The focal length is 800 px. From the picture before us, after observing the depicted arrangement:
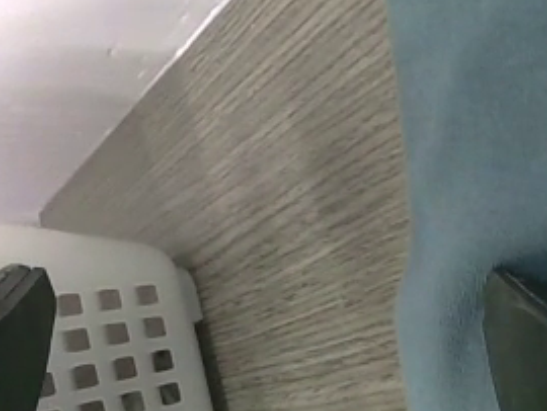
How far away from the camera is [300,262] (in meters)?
0.216

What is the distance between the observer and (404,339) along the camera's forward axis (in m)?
0.175

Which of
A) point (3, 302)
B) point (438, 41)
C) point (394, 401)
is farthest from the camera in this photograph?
point (394, 401)

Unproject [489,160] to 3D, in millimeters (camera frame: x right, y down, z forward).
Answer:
(41, -9, 150)

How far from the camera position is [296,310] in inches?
8.69

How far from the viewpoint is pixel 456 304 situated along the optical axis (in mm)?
160

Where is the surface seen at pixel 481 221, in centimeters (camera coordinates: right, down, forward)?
(4.0, 0.3, 15.3)

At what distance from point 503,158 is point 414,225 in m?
0.030

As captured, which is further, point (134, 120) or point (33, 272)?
point (134, 120)

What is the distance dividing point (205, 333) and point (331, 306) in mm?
76

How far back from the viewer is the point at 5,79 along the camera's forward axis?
0.828 feet

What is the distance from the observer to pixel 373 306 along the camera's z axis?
191mm

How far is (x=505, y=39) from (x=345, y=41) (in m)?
0.052

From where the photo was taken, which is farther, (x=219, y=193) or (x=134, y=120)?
(x=134, y=120)

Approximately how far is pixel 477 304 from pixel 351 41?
69mm

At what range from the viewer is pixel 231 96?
0.237m

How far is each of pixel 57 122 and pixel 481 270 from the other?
19.6cm

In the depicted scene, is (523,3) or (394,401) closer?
(523,3)

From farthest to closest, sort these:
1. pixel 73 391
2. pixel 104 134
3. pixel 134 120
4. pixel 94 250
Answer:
pixel 104 134 → pixel 134 120 → pixel 94 250 → pixel 73 391

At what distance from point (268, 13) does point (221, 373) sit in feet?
0.389

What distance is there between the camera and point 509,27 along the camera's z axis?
0.467 ft

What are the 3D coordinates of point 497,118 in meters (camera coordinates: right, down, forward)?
(0.042, -0.016, 0.148)

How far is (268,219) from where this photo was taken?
228 mm
